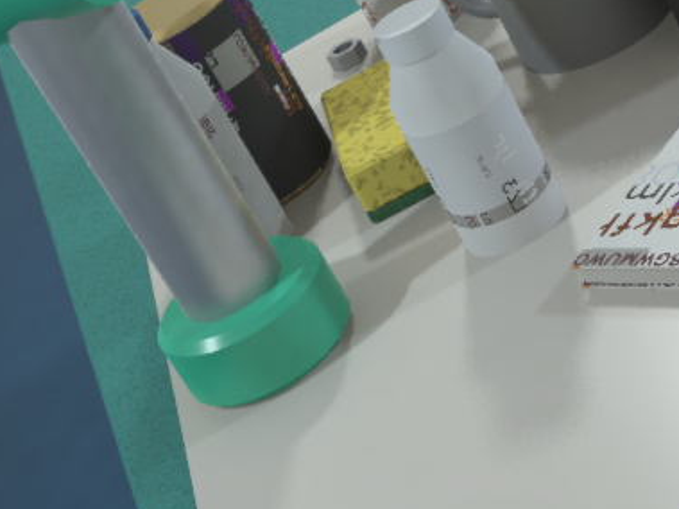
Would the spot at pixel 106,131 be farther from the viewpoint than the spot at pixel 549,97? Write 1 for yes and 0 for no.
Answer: 0
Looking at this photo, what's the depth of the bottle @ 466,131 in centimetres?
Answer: 65.4 cm.
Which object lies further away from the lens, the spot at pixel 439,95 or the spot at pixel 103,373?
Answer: The spot at pixel 103,373.
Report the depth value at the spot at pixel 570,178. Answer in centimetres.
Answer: 70.7 cm.
